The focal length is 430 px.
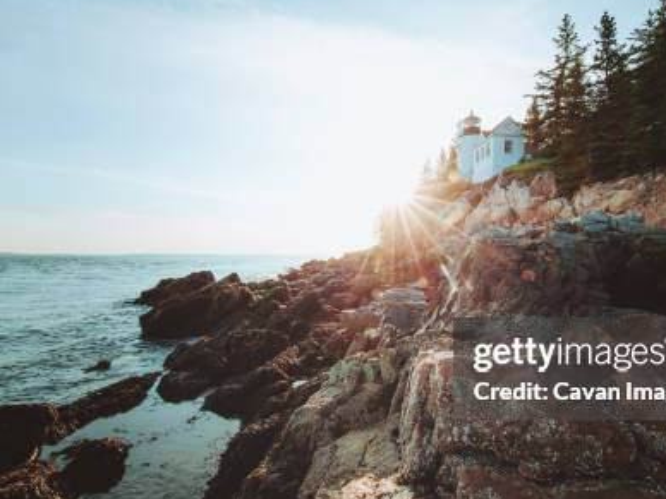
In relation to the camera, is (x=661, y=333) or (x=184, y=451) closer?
(x=661, y=333)

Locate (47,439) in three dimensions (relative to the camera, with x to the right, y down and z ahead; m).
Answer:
(-7.64, 5.15, 12.17)

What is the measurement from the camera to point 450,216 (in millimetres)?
50704

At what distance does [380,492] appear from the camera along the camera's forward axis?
19.9 feet

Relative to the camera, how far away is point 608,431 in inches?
189

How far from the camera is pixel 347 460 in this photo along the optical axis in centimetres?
740

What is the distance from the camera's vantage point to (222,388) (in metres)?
15.0

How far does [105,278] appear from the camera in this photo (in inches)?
3111

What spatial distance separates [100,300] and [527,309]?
47.9 metres

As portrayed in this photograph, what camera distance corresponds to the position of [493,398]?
5795mm

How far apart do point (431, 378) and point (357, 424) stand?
2620 mm

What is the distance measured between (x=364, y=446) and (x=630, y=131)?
27.9 m

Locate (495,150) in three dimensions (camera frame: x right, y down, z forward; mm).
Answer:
(19126, -11584, 49659)

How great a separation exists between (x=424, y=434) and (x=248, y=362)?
42.5 feet

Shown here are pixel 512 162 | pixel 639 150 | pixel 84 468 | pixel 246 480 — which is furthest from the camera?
pixel 512 162

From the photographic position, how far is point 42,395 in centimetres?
1690

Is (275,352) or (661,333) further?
(275,352)

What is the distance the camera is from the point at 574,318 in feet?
21.6

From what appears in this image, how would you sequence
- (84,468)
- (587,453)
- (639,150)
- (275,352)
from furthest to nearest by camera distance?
1. (639,150)
2. (275,352)
3. (84,468)
4. (587,453)

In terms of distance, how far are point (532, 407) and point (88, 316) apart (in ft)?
124

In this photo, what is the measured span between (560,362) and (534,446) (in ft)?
4.59

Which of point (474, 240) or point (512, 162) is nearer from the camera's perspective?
point (474, 240)

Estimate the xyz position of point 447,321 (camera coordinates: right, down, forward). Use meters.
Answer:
(2.47, 1.55, 9.10)
